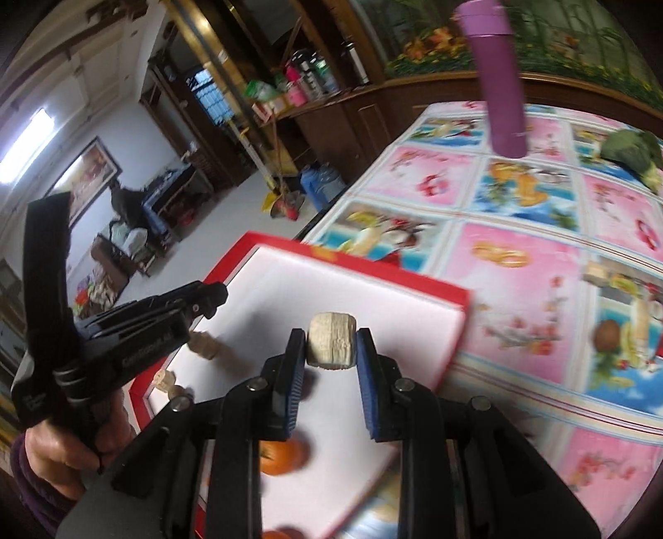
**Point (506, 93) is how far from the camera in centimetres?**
Looking through the camera, point (506, 93) is about 19.5 centimeters away.

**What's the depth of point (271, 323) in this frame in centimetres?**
The distance between the lens and point (271, 323) is 23.3 centimeters.

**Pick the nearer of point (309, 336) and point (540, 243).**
Between point (540, 243) and point (309, 336), the nearer to the camera turns out to be point (309, 336).

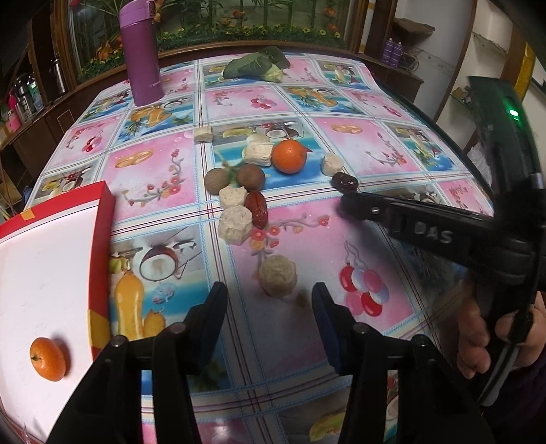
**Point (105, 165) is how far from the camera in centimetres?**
Looking through the camera, point (105, 165) is about 20.8 centimeters away.

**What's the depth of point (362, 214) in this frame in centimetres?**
The distance between the lens and point (362, 214) is 15.2 centimeters.

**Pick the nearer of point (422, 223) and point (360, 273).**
Between point (360, 273) and point (422, 223), the nearer to the camera turns out to be point (422, 223).

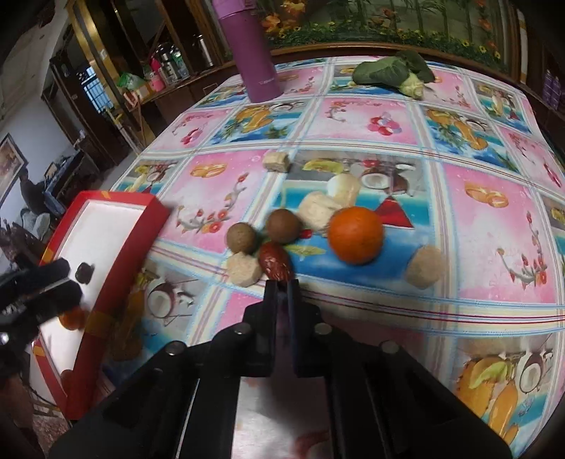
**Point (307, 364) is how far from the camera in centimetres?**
Looking through the camera, point (307, 364) is about 6.5 centimeters away.

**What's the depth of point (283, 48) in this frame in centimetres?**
The distance between the lens and point (283, 48) is 88.4 centimeters.

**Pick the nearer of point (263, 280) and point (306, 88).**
Between point (306, 88) and point (263, 280), the nearer to the camera turns out to be point (263, 280).

